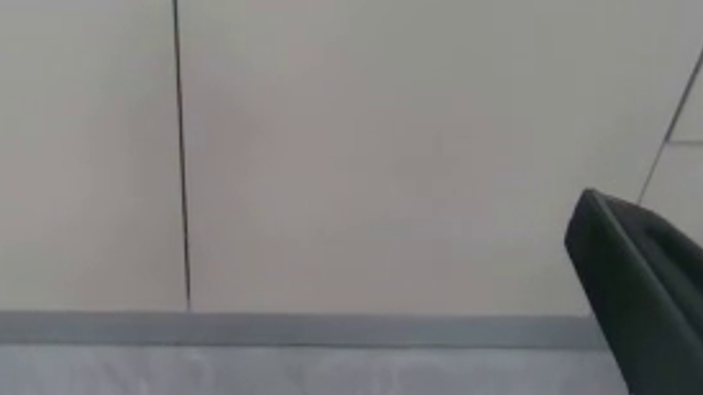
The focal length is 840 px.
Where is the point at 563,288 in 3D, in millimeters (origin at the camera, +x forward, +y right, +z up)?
(904, 215, -96)

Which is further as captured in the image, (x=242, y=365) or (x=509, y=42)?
(x=242, y=365)

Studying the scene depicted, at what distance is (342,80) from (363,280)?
249mm

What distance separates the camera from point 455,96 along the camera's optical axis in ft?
2.377

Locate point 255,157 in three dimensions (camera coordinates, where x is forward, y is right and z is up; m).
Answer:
(0.741, -0.086, 0.035)

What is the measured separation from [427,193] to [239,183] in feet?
0.571

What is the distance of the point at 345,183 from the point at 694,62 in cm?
29.8

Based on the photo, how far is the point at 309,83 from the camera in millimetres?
695

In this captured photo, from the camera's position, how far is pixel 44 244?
775 millimetres

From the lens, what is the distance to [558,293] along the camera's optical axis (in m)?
0.909

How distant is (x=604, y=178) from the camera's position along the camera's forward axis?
805 mm

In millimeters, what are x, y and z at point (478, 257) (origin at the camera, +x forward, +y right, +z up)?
(861, 124, -61)

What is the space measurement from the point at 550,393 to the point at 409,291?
233mm

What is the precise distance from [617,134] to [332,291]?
306mm

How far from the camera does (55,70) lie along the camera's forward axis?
2.143ft

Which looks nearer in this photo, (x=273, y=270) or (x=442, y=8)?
(x=442, y=8)

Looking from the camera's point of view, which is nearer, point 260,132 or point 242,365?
point 260,132

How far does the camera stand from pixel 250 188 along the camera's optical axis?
76.3 centimetres

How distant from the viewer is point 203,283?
2.766 feet

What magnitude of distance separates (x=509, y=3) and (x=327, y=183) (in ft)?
0.711

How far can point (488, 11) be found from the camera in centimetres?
67.6
